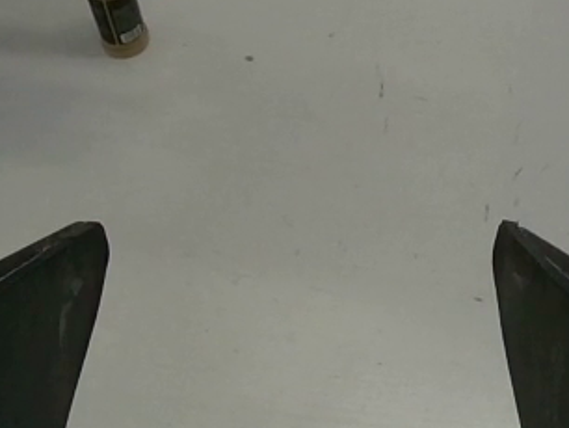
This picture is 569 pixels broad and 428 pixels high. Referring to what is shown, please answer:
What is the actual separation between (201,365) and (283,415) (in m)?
0.06

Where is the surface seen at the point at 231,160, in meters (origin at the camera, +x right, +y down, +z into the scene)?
(-0.039, -0.040, 0.549)

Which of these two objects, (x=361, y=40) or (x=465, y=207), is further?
(x=361, y=40)

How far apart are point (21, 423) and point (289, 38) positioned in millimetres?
526

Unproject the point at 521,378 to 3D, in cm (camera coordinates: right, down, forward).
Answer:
(4.3, 2.9, 13.1)

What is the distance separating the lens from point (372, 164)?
0.55 meters

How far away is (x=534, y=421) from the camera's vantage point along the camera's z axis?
0.12 meters

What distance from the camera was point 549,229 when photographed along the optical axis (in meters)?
0.52

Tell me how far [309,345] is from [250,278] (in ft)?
0.20

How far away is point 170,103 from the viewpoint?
0.58m

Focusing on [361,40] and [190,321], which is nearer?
[190,321]

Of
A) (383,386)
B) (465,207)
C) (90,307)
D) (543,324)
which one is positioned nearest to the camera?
(543,324)

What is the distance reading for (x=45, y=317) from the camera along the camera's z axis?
0.12 metres

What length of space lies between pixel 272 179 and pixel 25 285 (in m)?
0.43

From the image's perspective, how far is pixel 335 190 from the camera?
1.757ft

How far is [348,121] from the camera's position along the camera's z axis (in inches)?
22.26

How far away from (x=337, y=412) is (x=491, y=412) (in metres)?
0.10

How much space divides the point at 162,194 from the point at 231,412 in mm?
166

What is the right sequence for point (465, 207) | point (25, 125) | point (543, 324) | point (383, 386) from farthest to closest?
1. point (25, 125)
2. point (465, 207)
3. point (383, 386)
4. point (543, 324)

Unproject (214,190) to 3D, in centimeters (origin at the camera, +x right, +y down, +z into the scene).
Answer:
(-5.0, -1.8, 53.7)

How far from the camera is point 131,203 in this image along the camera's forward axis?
533mm

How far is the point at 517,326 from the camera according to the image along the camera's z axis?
133 mm

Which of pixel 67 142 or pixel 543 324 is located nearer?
pixel 543 324
